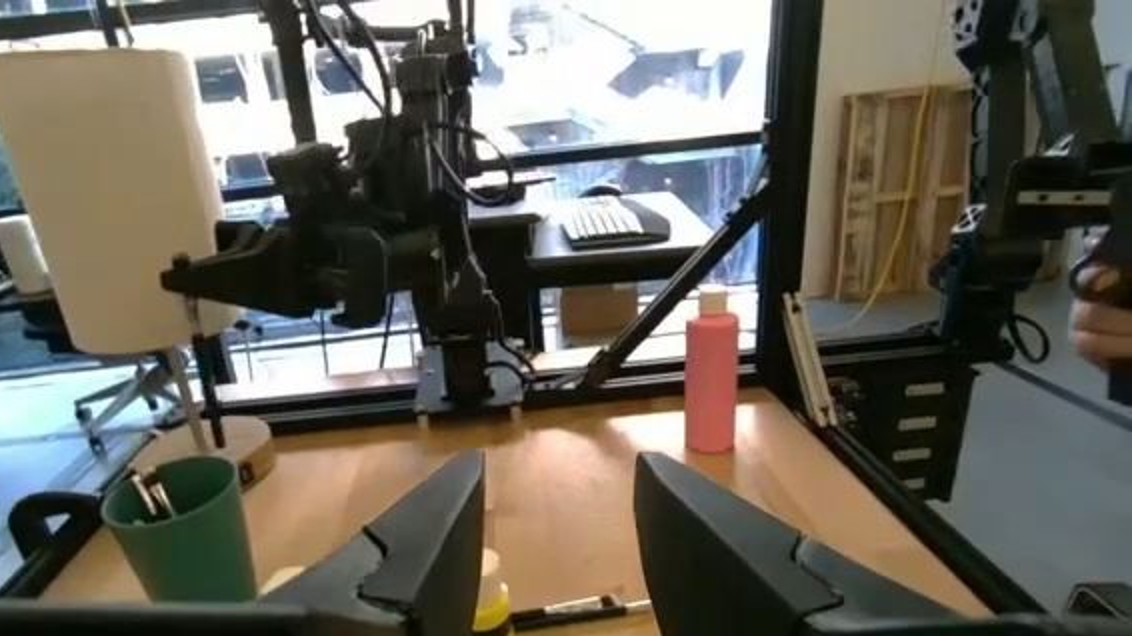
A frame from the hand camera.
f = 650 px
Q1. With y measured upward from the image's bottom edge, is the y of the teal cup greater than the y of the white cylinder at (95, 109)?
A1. no

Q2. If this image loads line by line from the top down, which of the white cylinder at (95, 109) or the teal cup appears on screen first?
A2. the white cylinder

